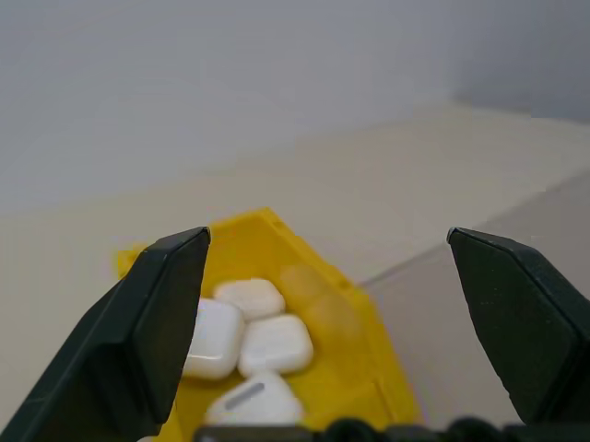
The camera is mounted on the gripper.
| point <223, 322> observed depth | 238 mm |
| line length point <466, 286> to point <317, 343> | 152 mm |
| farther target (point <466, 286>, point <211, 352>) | point <211, 352> |
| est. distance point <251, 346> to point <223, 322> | 25 mm |
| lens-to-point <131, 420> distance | 65 mm |
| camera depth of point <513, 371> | 75 mm |
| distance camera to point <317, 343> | 230 mm |
